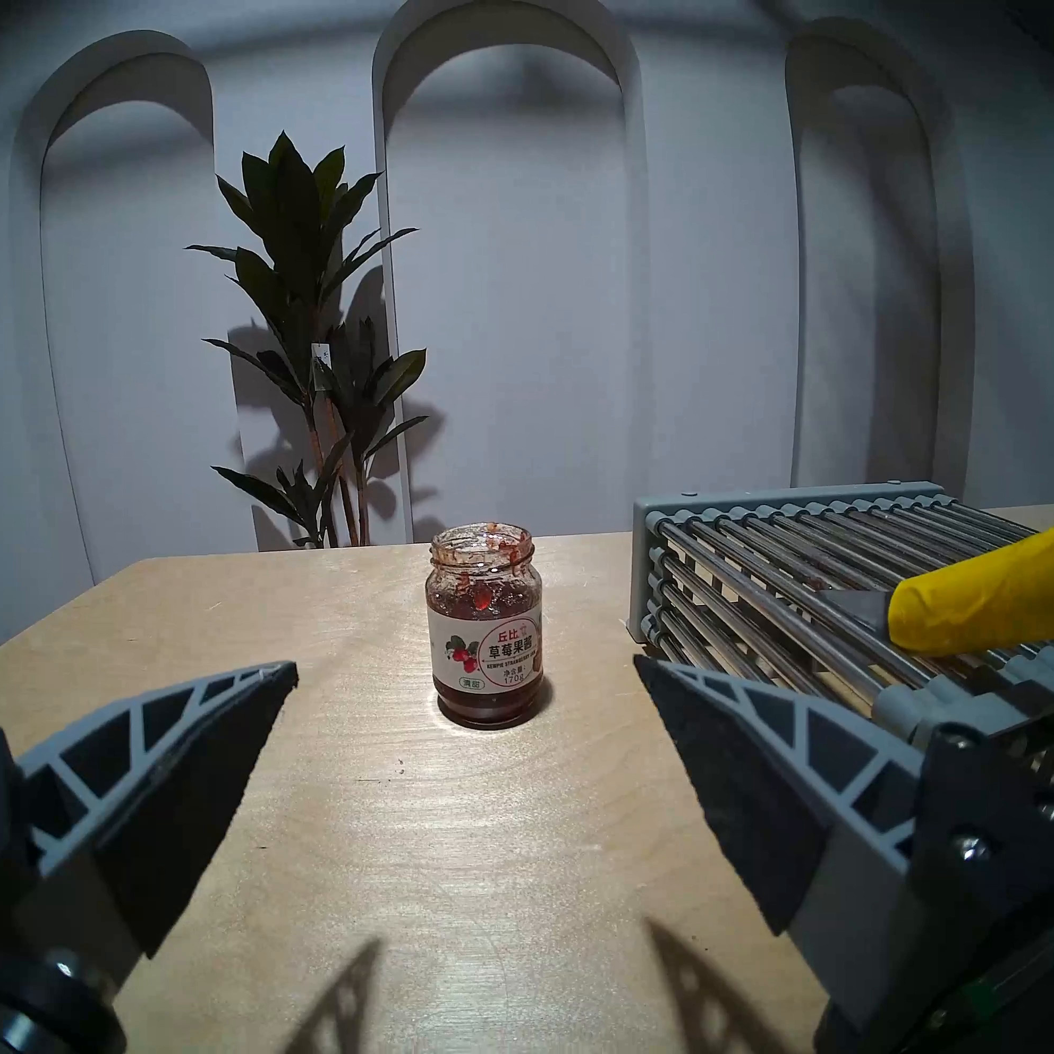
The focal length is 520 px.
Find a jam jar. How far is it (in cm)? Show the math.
Location: (485, 587)
Opposite edges: (482, 523), (484, 727)
Size in the image = √((484 − 482)² + (727 − 523)²) = 204 px
True size ≈ 10.0 cm
Distance from the camera = focal length × true size ÷ size in the image = 520 × 10.0 ÷ 204 = 25.5 cm
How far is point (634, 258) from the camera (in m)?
1.618
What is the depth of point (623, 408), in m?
1.777
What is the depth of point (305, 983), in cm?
13.1
